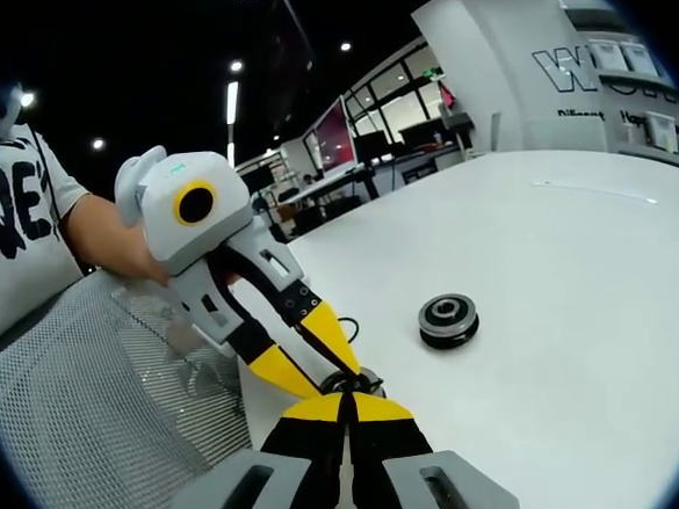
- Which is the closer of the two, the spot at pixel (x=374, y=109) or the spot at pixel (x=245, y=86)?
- Checking the spot at pixel (x=374, y=109) against the spot at pixel (x=245, y=86), the one with less depth is the spot at pixel (x=245, y=86).
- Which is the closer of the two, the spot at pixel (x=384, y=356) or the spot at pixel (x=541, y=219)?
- Checking the spot at pixel (x=384, y=356) against the spot at pixel (x=541, y=219), the one with less depth is the spot at pixel (x=384, y=356).
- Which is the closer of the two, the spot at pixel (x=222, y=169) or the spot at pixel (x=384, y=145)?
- Checking the spot at pixel (x=222, y=169) against the spot at pixel (x=384, y=145), the one with less depth is the spot at pixel (x=222, y=169).
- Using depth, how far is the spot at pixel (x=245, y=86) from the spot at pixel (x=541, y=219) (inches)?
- The vector from the spot at pixel (x=245, y=86) to the spot at pixel (x=541, y=219) has a length of 137.7 in.
